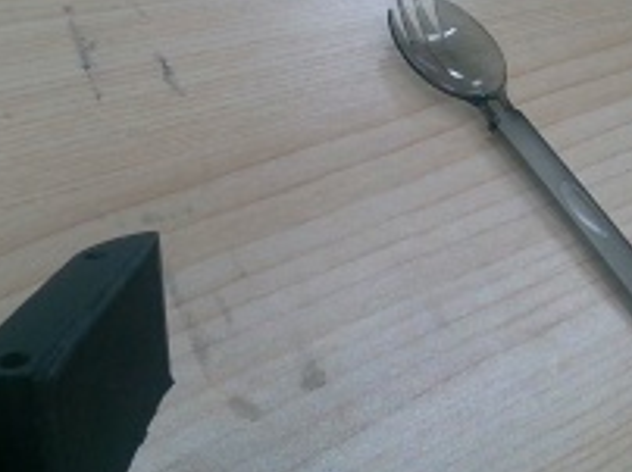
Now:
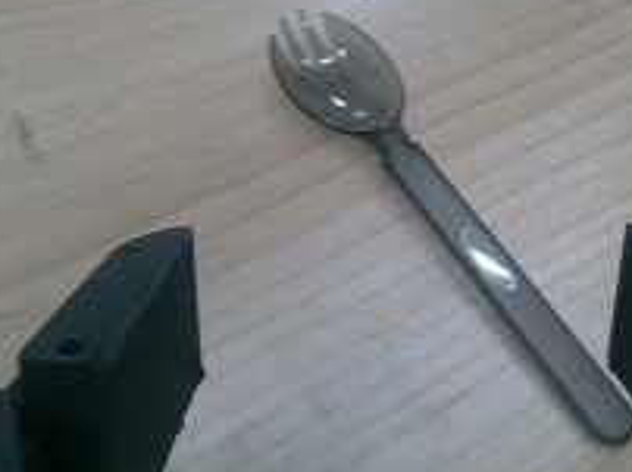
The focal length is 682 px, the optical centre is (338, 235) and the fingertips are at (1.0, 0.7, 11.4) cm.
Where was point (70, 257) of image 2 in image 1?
[212, 177]
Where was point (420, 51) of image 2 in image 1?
[513, 39]
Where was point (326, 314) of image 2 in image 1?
[442, 243]
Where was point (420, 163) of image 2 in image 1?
[523, 127]
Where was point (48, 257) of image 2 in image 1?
[193, 175]
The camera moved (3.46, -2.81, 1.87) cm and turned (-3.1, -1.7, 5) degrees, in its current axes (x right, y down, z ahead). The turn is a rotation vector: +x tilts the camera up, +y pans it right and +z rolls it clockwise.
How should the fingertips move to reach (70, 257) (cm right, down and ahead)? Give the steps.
Match in image 1: (212, 177)
Lens distortion: small
With the camera's turn undone = (212, 177) rotated by (3.1, 1.7, -5) degrees = (226, 150)
Parallax in x = 226 − 70 = 156 px
Pixels from centre = 226 − 338 = -112 px
Depth = (focal length × move right − pixels from centre × move ahead) / parallax = (682 × 3.46 − (-112) × 1.87) / 156 = (2359.72 − (-209.44)) / 156 = 2569.16 / 156 = 16.5 cm
Right of the camera = (x − centre x) × depth / focal length = (70 − 338) × 16.5 / 682 = -6.5 cm
Down from the camera = (y − centre y) × depth / focal length = (257 − 235) × 16.5 / 682 = 0.5 cm
From the fingertips = (right, down, depth) − fingertips = (-6.5, 0.5, 16.5) − (1.0, 0.7, 11.4) = (-7.5, -0.2, 5.1) cm
If I closed now, would that point be between the fingertips? no
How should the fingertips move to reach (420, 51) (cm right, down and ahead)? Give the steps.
Match in image 1: (513, 39)
Lens distortion: small
With the camera's turn undone = (513, 39) rotated by (3.1, 1.7, -5) degrees = (518, -19)
Parallax in x = 518 − 420 = 98 px
Pixels from centre = 518 − 338 = 180 px
Depth = (focal length × move right − pixels from centre × move ahead) / parallax = (682 × 3.46 − 180 × 1.87) / 98 = (2359.72 − 336.6) / 98 = 2023.12 / 98 = 20.6 cm
Right of the camera = (x − centre x) × depth / focal length = (420 − 338) × 20.6 / 682 = 2.5 cm
Down from the camera = (y − centre y) × depth / focal length = (51 − 235) × 20.6 / 682 = -5.6 cm
From the fingertips = (right, down, depth) − fingertips = (2.5, -5.6, 20.6) − (1.0, 0.7, 11.4) = (1.5, -6.3, 9.2) cm
If I closed now, would that point be between the fingertips? no
